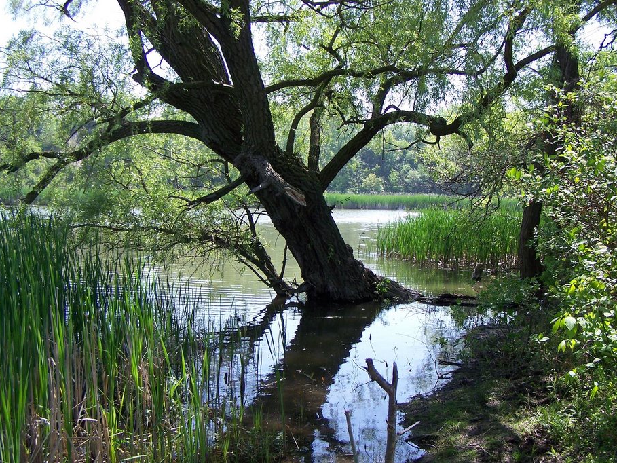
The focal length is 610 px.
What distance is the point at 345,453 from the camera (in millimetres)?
3939

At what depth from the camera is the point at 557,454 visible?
10.9ft

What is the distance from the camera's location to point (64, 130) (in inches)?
263

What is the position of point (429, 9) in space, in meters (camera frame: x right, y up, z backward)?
(1.34, 2.47, -6.77)

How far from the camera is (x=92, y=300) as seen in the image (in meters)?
4.00

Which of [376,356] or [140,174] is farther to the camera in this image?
[140,174]

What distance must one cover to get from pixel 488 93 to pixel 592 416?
390 cm

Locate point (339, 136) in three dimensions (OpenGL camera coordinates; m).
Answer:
(0.48, 1.50, -9.64)

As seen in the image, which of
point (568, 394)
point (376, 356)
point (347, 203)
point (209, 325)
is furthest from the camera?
point (347, 203)

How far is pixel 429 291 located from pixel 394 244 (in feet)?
14.8

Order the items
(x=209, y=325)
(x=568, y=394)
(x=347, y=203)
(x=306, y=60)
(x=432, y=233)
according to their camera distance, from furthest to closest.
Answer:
(x=347, y=203), (x=432, y=233), (x=306, y=60), (x=209, y=325), (x=568, y=394)

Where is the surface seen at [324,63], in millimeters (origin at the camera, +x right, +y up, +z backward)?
(227, 2433, -8842)

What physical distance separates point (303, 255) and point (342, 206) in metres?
24.6

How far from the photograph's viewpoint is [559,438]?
3.46 metres

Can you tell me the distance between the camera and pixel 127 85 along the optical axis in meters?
6.51

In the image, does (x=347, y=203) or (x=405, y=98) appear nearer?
(x=405, y=98)

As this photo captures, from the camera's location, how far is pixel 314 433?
14.1ft

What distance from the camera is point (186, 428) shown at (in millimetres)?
3437

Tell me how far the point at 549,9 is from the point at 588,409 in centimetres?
399

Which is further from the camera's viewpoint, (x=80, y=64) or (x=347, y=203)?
(x=347, y=203)

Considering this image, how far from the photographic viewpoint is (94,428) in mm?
2988

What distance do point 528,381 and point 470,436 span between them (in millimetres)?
829

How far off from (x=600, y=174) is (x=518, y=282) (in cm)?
347
